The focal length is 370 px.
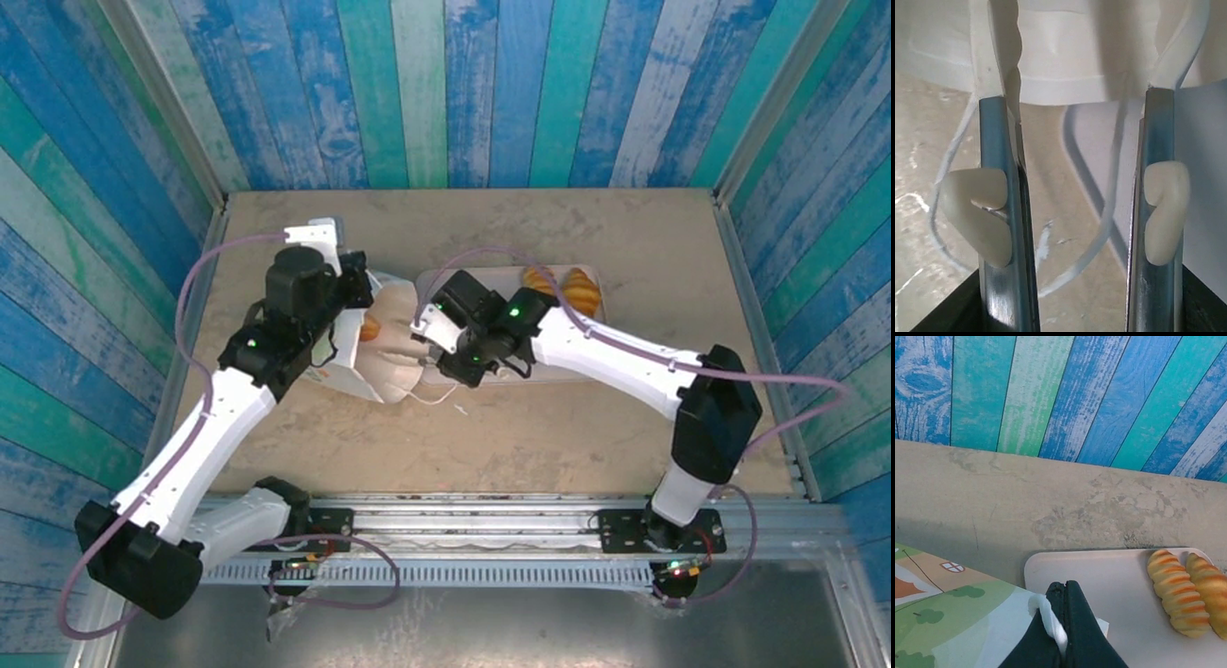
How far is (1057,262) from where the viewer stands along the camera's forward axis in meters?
0.229

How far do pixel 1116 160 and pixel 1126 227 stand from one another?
4.1cm

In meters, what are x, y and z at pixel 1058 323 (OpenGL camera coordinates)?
(-0.001, -0.097, -0.230)

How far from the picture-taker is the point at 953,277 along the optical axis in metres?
0.230

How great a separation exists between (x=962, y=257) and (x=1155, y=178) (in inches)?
7.18

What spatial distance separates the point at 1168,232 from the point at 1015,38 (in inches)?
2.33

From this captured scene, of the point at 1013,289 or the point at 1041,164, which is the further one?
the point at 1041,164

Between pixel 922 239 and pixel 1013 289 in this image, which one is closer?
pixel 1013 289

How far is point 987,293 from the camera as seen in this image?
0.250 ft

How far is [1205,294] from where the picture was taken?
0.072 metres

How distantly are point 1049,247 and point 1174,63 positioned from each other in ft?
0.553

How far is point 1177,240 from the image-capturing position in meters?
0.071

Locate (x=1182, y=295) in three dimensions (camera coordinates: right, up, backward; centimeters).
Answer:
(2.4, -2.6, -7.4)

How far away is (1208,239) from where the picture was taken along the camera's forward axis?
227 mm

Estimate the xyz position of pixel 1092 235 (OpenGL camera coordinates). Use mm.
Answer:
(20, -42, -228)

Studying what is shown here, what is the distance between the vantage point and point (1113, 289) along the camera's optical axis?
0.753ft

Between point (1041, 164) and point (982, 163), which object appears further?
point (1041, 164)

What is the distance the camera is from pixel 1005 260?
7.6 centimetres

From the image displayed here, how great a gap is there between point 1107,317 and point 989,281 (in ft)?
0.573

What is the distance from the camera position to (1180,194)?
0.071 meters

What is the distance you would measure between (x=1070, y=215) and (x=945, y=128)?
9.3 centimetres
